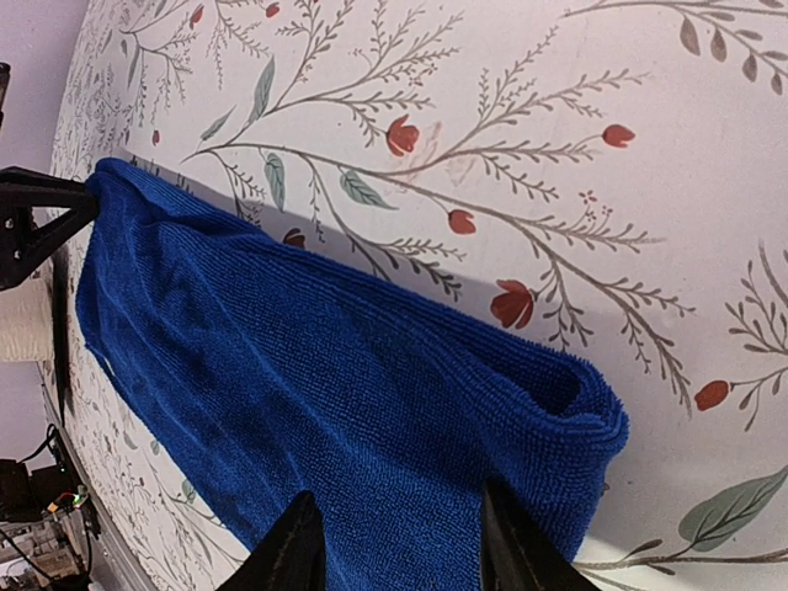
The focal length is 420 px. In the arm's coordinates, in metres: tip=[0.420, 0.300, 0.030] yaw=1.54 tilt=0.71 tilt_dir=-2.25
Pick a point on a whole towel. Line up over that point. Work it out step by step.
Whole towel: pixel (286, 372)
Spot straight below the gripper: (426, 488)
Gap right in the image ≈ -0.047 m
Gap up in the image ≈ 0.028 m
Image right, in the arm's axes = (cos(yaw), sin(yaw)) = (cos(1.54), sin(1.54)) = (0.031, 1.000)
Image up, in the arm's axes = (-sin(yaw), cos(yaw)) = (-1.000, 0.031)
Move = gap right · image right + gap up · image up = -0.047 · (0.031, 1.000) + 0.028 · (-1.000, 0.031) = (-0.029, -0.046) m
New position = tip + move = (0.420, 0.300) + (-0.029, -0.046) = (0.391, 0.254) m
Distance to move = √((-0.029)² + (-0.046)²) = 0.054 m
Lined up before moving (within 0.02 m)? 0.054 ≥ 0.02, so no
